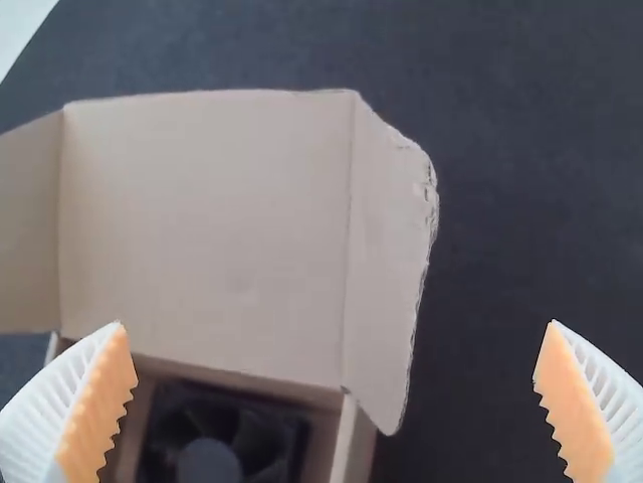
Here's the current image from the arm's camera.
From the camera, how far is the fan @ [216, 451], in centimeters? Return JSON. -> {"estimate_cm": 28.7}
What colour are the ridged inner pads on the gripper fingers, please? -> Light orange
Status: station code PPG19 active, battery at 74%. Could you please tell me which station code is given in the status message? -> The station code is PPG19.
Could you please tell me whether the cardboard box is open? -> Yes, the cardboard box is open.
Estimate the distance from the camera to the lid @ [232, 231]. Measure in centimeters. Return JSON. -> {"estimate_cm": 24.4}
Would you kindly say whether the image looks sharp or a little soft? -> A little soft
